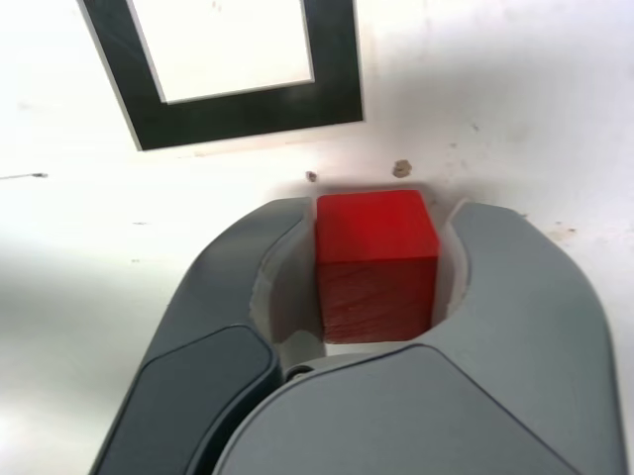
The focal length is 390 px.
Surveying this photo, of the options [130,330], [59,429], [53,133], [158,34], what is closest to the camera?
[158,34]

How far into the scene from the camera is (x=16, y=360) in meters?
0.251

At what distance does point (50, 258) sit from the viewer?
0.203 m

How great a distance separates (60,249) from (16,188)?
0.036m

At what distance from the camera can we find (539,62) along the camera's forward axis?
5.51 inches

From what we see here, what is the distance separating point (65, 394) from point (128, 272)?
0.133 m

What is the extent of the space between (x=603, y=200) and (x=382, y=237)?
0.111 metres

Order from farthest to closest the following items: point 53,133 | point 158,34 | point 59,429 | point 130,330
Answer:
point 59,429 → point 130,330 → point 53,133 → point 158,34

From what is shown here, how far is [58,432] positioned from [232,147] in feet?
0.920

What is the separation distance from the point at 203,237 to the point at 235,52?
0.087 metres

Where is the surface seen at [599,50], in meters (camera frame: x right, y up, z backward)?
(0.102, 0.067, -0.137)

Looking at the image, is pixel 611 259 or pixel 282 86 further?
pixel 611 259

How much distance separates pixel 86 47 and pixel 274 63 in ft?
0.238

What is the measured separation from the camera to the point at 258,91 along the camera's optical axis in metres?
0.151

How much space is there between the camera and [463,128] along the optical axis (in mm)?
154

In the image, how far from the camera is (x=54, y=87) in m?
0.155

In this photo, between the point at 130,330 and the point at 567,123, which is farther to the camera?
the point at 130,330

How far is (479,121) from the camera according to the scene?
0.152 m

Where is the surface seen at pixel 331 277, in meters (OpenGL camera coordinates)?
(0.006, -0.013, -0.124)

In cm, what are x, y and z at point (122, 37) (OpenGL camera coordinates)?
(-7.2, 7.5, -14.4)

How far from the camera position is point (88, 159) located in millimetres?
171

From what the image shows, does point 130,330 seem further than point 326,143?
Yes

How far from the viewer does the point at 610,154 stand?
6.14 inches
